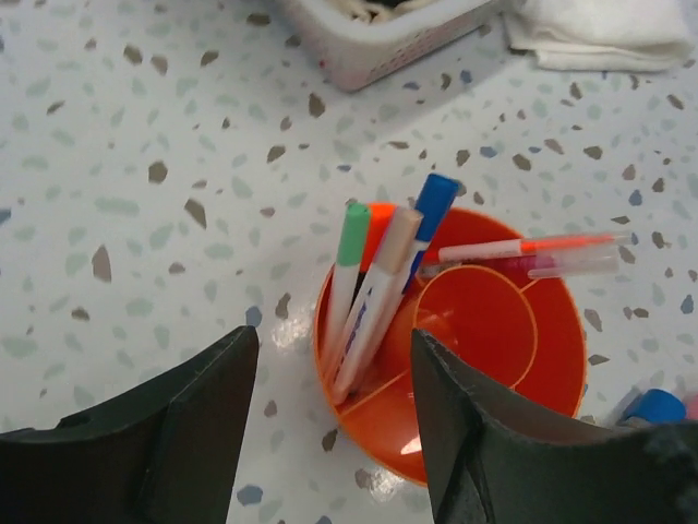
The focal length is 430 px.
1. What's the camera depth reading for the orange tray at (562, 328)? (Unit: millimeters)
246 mm
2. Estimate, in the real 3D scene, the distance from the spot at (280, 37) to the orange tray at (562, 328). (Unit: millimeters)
333 mm
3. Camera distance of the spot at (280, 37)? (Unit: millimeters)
380 mm
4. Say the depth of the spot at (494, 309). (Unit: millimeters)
228 mm
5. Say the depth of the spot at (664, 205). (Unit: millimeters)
390 mm
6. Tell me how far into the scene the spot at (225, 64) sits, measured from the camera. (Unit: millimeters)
362 mm
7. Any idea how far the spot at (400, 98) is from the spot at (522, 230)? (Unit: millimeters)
158 mm
